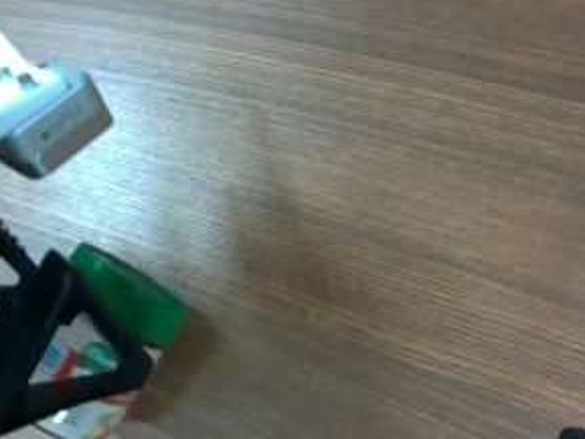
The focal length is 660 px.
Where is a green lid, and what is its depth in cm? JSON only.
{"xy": [146, 308], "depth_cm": 31.6}
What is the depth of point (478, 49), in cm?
35.3
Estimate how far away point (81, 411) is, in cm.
29.4
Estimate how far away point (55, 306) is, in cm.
22.4
